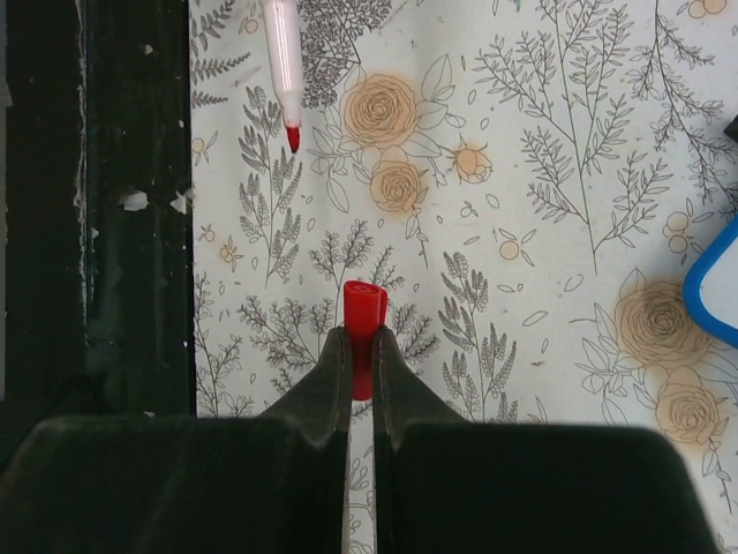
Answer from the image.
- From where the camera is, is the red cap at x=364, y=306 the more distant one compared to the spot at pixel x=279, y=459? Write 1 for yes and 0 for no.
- 1
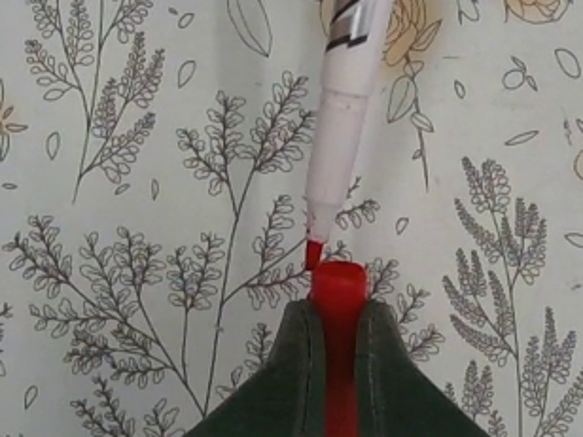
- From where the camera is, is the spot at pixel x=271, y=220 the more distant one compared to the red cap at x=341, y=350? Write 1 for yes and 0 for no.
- 1
